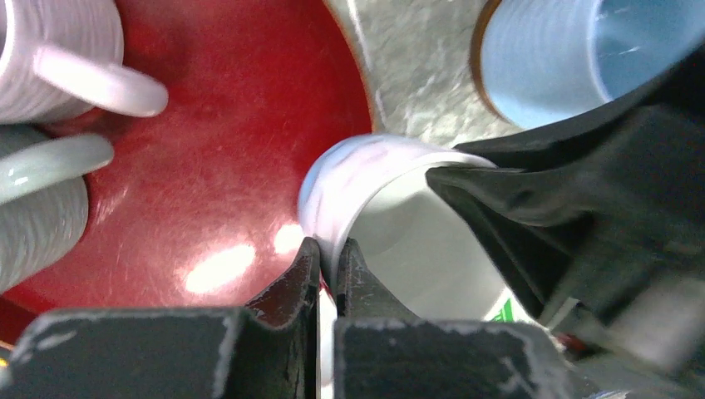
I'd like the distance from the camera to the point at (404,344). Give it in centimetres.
3.2 centimetres
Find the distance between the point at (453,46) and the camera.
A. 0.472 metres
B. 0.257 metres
B
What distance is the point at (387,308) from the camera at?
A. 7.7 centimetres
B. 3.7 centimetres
A
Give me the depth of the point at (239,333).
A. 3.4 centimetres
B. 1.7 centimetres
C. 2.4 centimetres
A
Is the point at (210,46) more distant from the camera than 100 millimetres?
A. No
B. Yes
B
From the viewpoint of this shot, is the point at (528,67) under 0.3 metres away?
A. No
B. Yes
B
